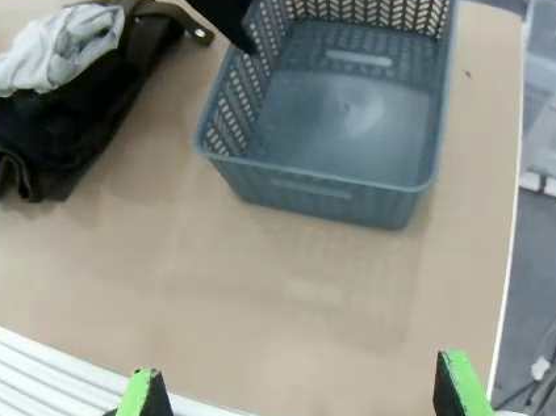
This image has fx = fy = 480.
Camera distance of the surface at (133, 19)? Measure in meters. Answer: ~0.60 m
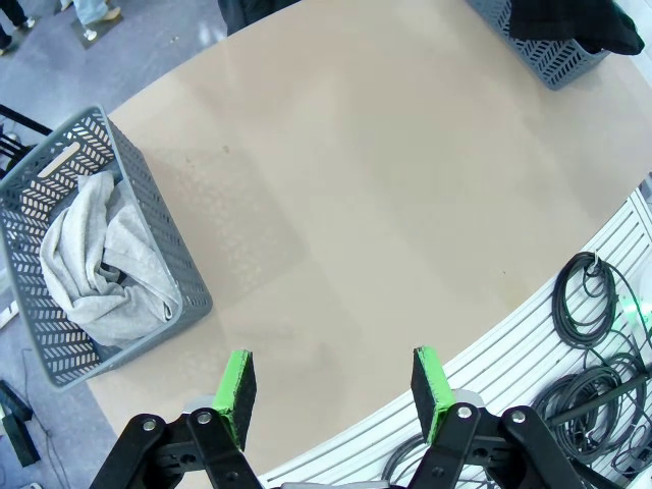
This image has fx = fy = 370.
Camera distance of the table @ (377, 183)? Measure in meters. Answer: ~0.48 m
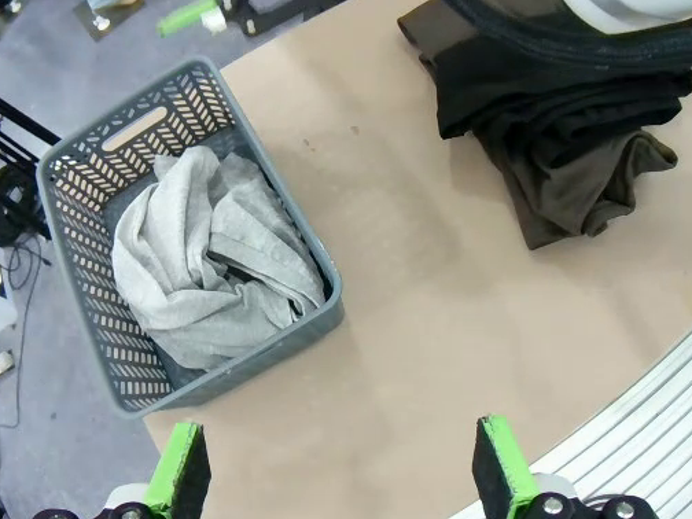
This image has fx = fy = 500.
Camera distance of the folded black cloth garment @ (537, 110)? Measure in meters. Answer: ~0.45 m
